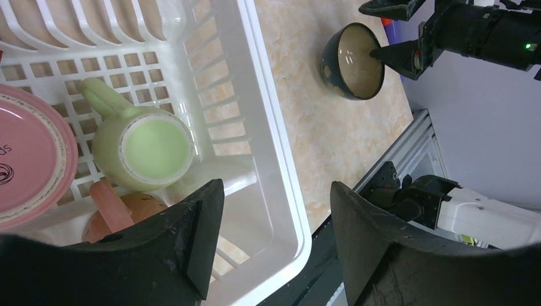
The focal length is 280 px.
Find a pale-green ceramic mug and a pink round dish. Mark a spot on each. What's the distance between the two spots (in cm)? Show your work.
Pale-green ceramic mug: pixel (143, 143), depth ~ 21.2 cm
Pink round dish: pixel (25, 159), depth ~ 16.1 cm
Gap in the image plane ~ 4.8 cm
Depth gap = 21.2 - 16.1 = 5.1 cm
Total distance = sqrt(gap in the image plane**2 + depth gap**2) = sqrt(4.8**2 + 5.1**2) = 7.0 cm
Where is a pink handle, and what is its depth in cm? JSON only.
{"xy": [112, 207], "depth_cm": 19.9}
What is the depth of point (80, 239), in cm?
24.5
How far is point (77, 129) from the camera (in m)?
0.270
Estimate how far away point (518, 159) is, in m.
0.622
